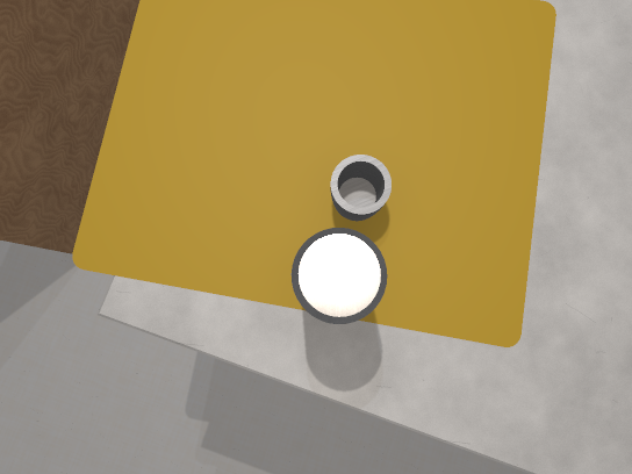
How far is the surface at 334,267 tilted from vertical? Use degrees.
90°.
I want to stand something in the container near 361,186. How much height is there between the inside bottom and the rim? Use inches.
1.7 in.
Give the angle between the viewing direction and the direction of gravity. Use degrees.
7°.
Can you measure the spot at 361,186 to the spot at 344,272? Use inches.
5.9 in.
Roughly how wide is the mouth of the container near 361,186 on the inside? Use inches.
1.3 in.
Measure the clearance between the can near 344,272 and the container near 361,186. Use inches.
0.9 in.
